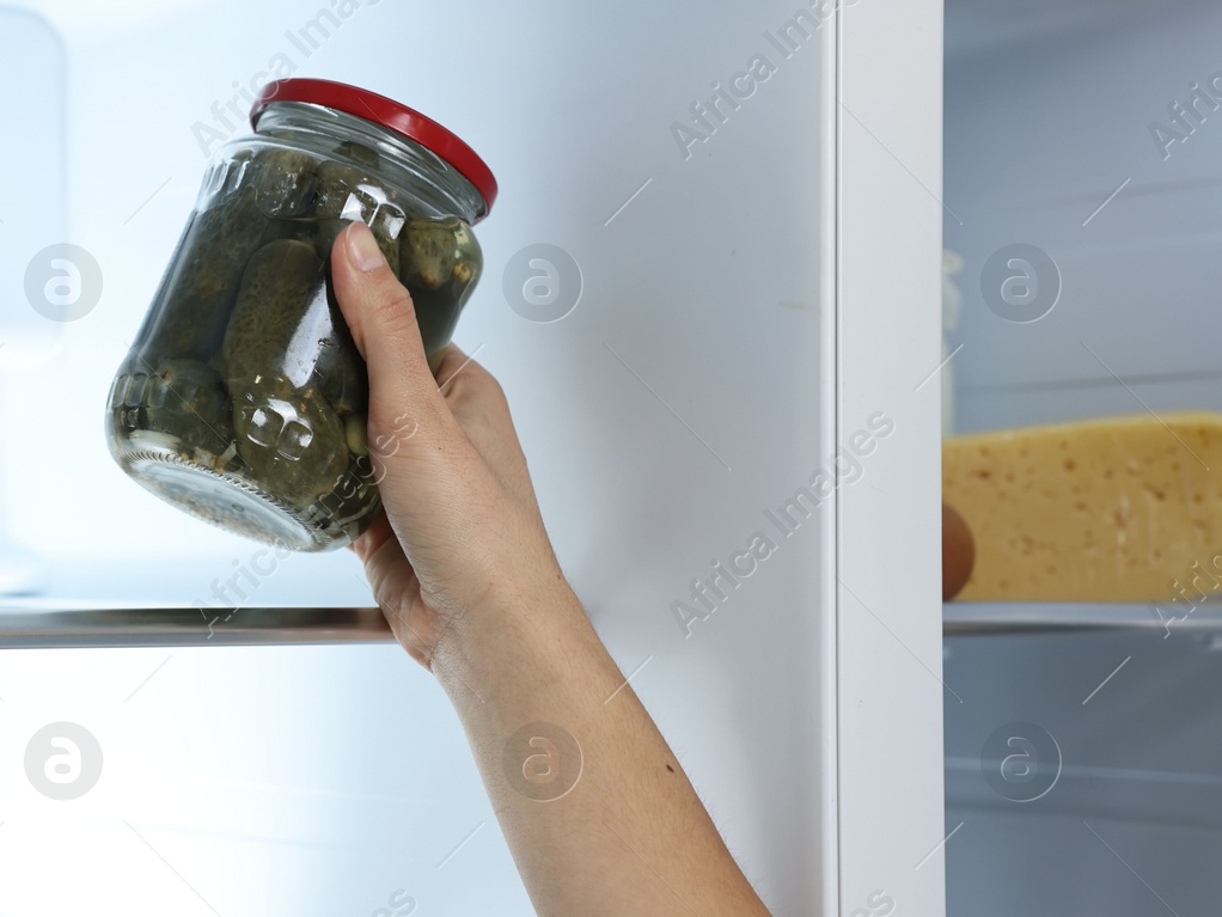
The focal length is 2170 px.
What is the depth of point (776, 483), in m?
0.778
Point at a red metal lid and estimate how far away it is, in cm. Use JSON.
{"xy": [389, 121], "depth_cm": 71.9}
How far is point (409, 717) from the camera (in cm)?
95.4
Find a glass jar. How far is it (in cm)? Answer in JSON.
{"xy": [280, 319], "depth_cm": 71.6}
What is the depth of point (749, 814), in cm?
79.2
